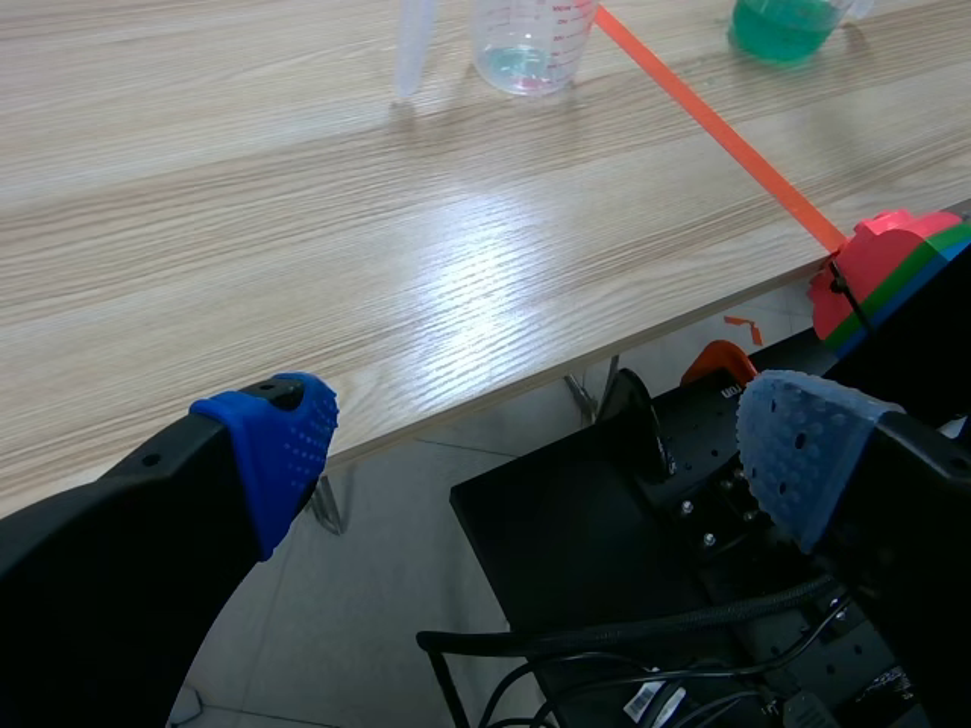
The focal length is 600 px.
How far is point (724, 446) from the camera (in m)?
0.531
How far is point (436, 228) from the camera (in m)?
0.335
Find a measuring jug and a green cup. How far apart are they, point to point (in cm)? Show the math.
Measuring jug: at (527, 41), depth ≈ 37.4 cm
Green cup: at (783, 31), depth ≈ 44.3 cm
Difference in the image plane ≈ 20.3 cm
Depth difference = 44.3 − 37.4 = 6.9 cm
Distance = √(difference in the image plane² + depth difference²) = √(20.3² + 6.9²) = 21.4 cm
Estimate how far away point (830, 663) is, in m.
0.441
